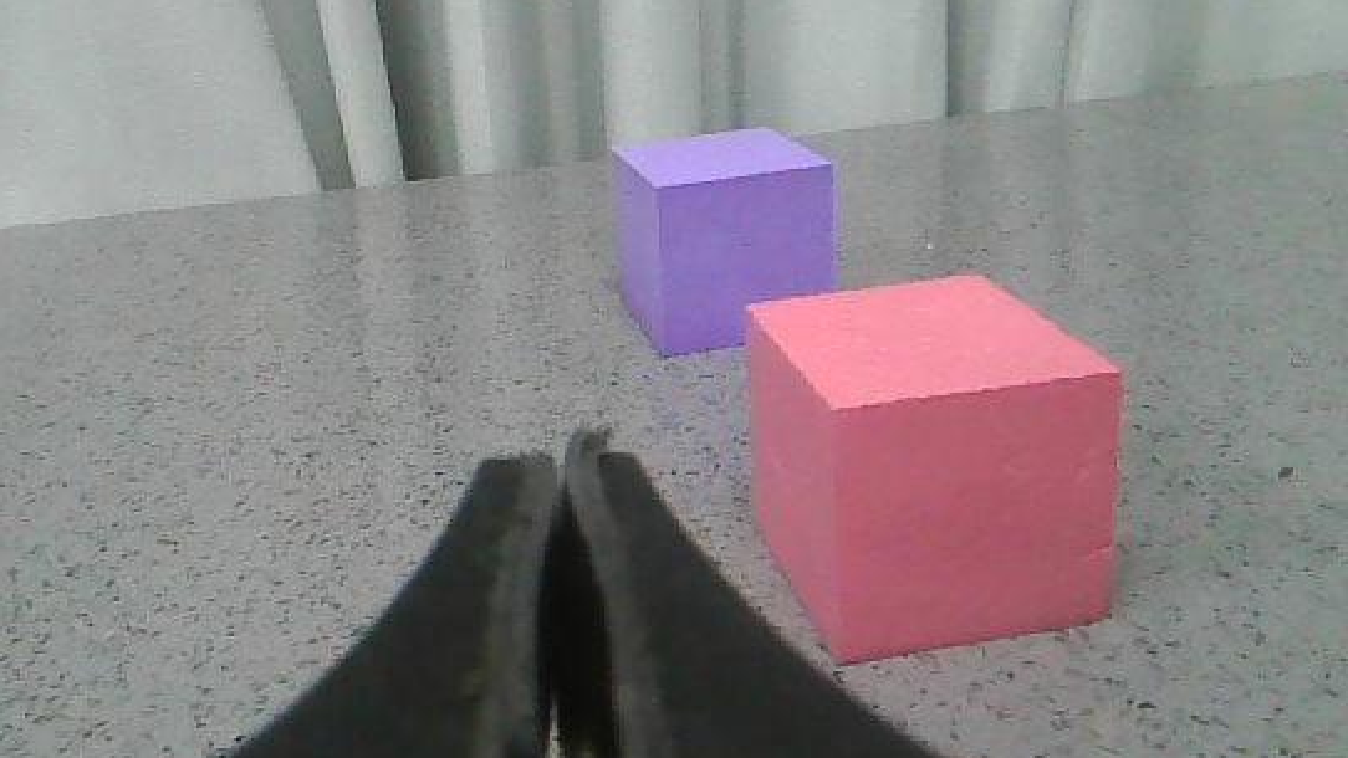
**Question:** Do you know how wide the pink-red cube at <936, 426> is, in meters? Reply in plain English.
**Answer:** 0.081 m

